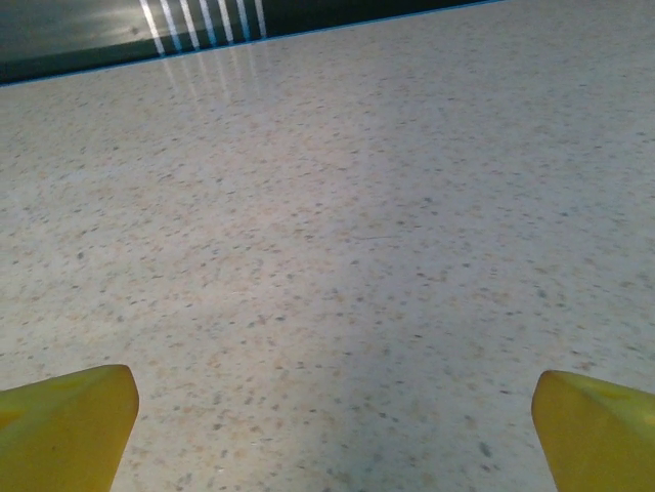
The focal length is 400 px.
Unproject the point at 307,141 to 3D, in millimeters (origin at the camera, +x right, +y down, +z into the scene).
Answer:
(-15, -76, 293)

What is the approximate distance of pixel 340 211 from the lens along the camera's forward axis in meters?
0.245

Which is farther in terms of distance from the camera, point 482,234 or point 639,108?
point 639,108

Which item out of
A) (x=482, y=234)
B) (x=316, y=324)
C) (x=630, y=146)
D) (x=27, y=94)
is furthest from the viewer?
(x=27, y=94)

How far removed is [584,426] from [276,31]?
0.466 metres

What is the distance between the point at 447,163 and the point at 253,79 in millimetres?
196

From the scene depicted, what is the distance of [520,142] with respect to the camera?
280mm

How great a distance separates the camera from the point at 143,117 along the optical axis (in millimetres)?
326

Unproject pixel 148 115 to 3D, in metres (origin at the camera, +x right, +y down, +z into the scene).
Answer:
(-0.148, -0.108, 0.328)

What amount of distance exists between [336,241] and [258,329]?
0.222ft

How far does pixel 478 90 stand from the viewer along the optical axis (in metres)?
0.327

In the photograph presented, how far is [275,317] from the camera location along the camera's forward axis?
20.1 cm

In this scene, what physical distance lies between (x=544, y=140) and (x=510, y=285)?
13.4 cm

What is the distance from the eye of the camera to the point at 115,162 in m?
0.289

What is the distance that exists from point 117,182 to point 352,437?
0.747ft

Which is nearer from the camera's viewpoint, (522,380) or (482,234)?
(522,380)

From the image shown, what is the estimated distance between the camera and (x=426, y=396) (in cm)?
17.2

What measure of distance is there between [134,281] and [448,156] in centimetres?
21.4

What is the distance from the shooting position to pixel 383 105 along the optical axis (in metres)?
0.319

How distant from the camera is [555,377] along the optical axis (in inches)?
3.30

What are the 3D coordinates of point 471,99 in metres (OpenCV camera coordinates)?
(0.115, -0.117, 0.318)

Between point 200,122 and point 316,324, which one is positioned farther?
point 200,122

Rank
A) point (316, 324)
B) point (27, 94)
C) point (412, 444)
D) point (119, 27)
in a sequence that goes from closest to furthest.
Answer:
point (412, 444)
point (316, 324)
point (27, 94)
point (119, 27)
